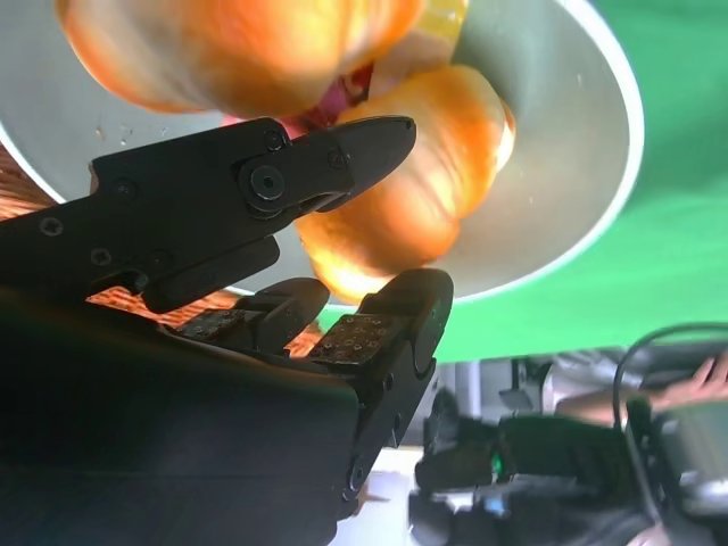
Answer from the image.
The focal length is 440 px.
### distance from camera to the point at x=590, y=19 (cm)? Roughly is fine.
10 centimeters

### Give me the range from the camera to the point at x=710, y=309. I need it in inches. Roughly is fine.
18 inches

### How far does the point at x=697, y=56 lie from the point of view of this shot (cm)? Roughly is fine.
20 centimeters

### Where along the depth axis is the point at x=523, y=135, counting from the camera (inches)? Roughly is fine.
8 inches

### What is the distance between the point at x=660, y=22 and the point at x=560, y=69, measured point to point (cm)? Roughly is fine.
6 centimeters

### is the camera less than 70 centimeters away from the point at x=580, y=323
yes

